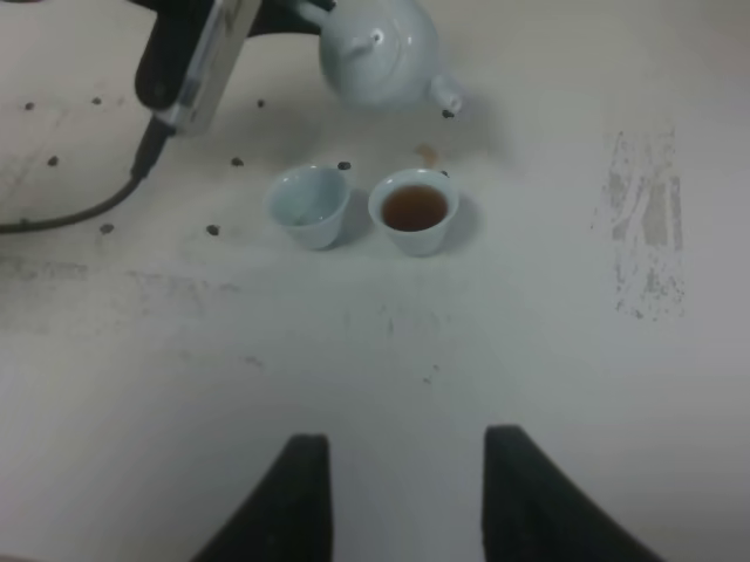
<question>Does the TCP fall short of the teapot after 50 centimetres along its heading? True or false?</question>
<answer>false</answer>
<question>Does the ray from the fingers go within 3 centimetres of the teapot? True or false?</question>
<answer>false</answer>
